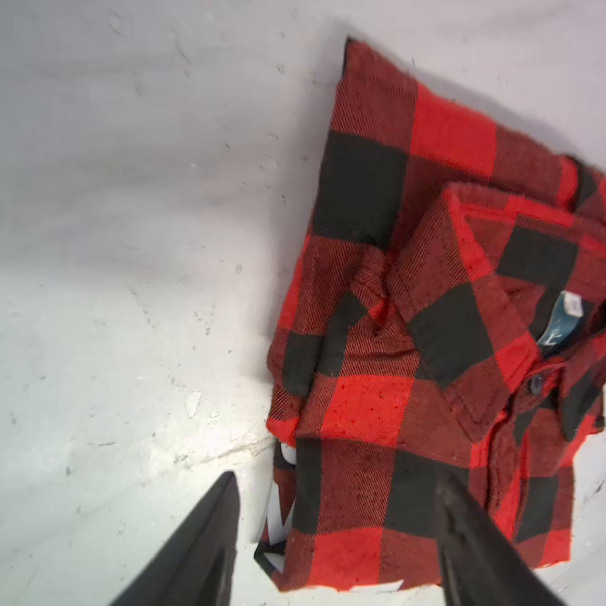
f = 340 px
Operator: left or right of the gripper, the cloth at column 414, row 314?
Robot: right
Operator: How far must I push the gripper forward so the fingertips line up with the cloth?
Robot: 6.2 cm
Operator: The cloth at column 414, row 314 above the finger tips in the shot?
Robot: yes
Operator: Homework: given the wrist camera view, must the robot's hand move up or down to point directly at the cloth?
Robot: up
